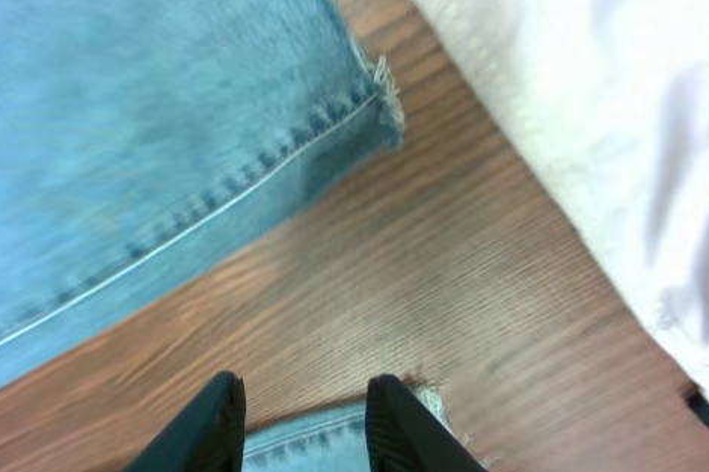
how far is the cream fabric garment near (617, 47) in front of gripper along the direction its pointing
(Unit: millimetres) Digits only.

122

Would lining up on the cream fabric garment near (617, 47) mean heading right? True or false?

True.

